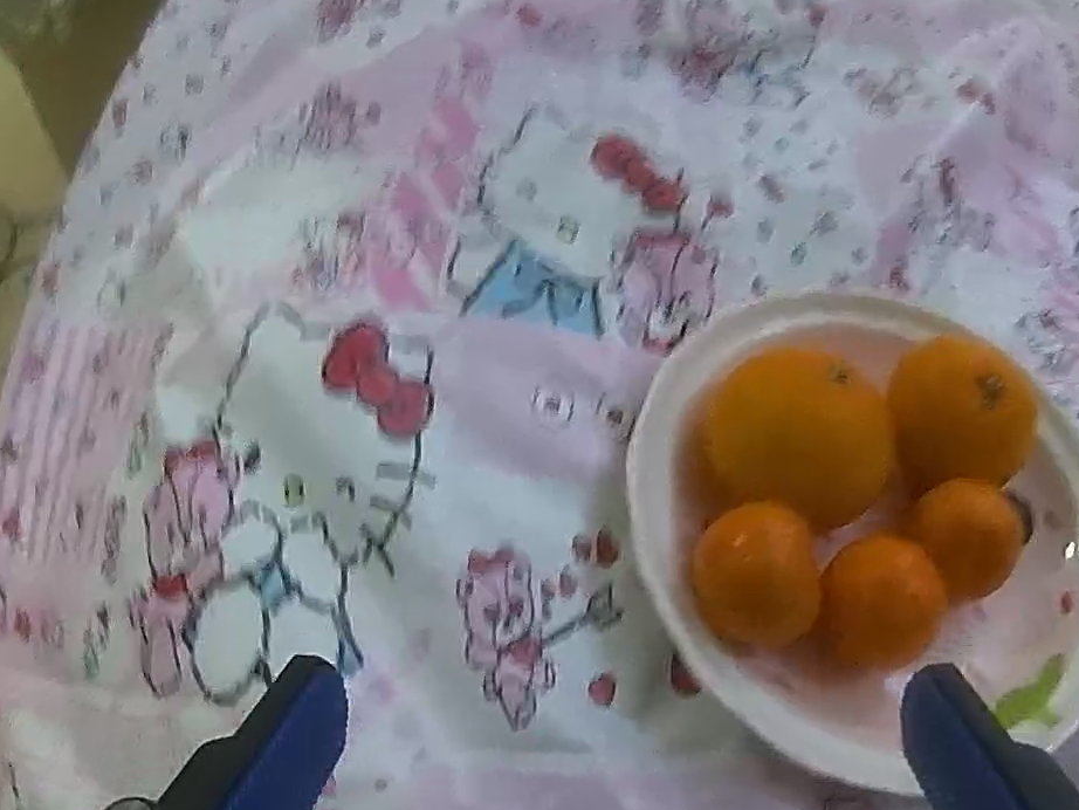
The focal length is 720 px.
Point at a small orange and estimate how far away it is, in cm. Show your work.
Pixel: (749, 570)
Edges: (754, 502), (754, 646)
Apparent span = 646 − 502 = 144 px
Actual span ≈ 4.2 cm
Depth = focal length × actual span / apparent span = 720 × 4.2 / 144 = 21.0 cm
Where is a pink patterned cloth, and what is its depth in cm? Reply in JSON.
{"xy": [483, 116], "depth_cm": 30.6}
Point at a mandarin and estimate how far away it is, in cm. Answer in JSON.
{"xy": [964, 407], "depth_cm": 23.0}
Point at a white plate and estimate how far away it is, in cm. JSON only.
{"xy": [1049, 624], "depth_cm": 23.5}
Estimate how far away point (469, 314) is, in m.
0.251
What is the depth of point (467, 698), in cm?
19.6
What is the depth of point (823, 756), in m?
0.187
